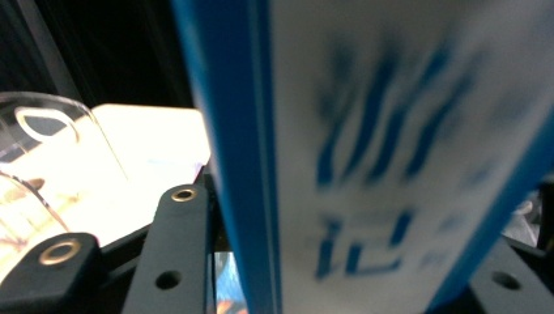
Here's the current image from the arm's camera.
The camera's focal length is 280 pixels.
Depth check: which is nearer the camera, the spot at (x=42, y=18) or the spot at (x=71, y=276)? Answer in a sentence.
Of the spot at (x=42, y=18) and the spot at (x=71, y=276), nearest the camera position is the spot at (x=71, y=276).
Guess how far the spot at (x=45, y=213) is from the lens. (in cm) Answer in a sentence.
Seen from the camera, the spot at (x=45, y=213) lies at a depth of 36 cm.
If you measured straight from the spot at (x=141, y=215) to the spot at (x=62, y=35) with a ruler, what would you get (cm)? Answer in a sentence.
As the crow flies, the spot at (x=141, y=215) to the spot at (x=62, y=35) is 123 cm.
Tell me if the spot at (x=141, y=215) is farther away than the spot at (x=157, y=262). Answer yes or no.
Yes
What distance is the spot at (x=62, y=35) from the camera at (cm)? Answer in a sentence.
From the lens, the spot at (x=62, y=35) is about 116 cm away.
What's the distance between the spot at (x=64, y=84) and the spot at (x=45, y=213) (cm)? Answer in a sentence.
The spot at (x=64, y=84) and the spot at (x=45, y=213) are 120 cm apart.
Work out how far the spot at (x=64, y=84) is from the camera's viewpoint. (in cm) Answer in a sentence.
The camera's distance to the spot at (x=64, y=84) comes out to 127 cm.
